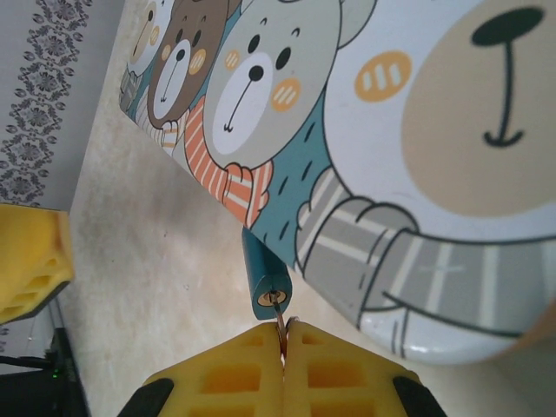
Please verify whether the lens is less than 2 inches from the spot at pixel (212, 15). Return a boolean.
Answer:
False
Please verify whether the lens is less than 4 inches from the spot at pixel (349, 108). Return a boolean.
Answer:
True
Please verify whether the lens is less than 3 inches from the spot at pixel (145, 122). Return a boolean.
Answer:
False
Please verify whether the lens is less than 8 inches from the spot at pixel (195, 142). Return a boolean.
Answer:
True
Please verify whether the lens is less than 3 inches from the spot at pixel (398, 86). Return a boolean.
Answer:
True
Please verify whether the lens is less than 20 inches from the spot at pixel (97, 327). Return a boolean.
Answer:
True
